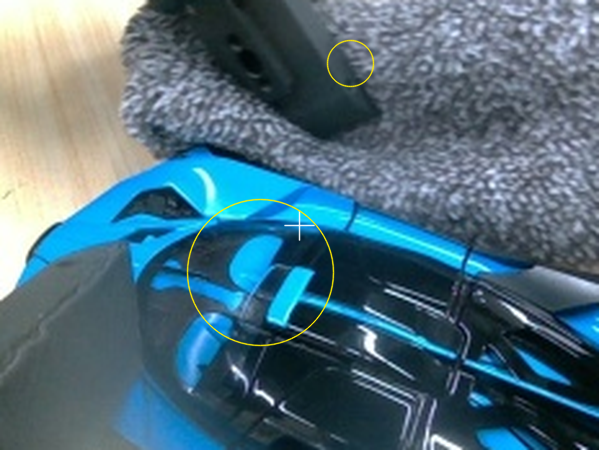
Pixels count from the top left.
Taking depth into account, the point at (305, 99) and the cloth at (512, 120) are 42 millimetres apart.
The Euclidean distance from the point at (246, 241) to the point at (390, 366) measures 38 millimetres.
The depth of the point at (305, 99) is 118 millimetres.
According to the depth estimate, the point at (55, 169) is 160 millimetres from the camera.
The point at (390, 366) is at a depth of 92 millimetres.
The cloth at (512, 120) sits 110 millimetres from the camera.
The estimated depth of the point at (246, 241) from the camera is 111 millimetres.
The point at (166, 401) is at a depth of 91 millimetres.
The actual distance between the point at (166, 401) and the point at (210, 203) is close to 42 millimetres.
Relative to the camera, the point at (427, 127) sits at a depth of 117 millimetres.
